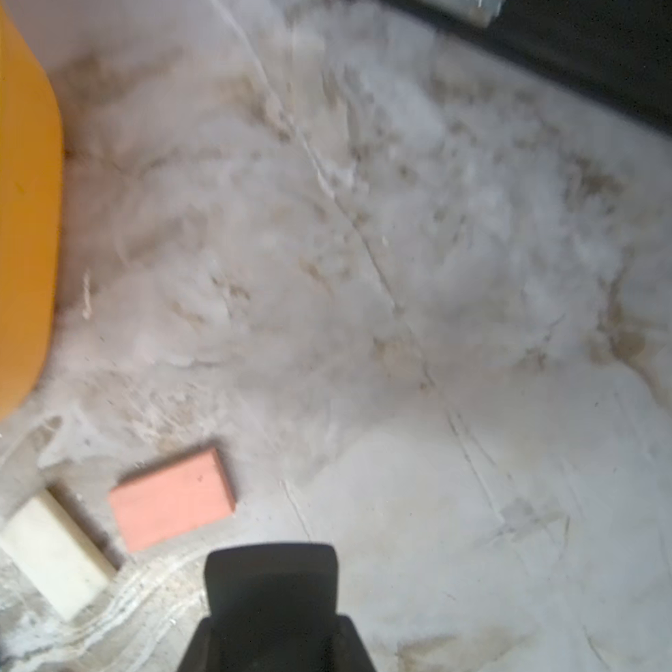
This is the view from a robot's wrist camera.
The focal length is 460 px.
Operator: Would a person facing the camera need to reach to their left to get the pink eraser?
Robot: No
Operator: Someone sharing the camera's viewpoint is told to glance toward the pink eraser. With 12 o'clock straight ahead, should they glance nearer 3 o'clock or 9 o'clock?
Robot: 9 o'clock
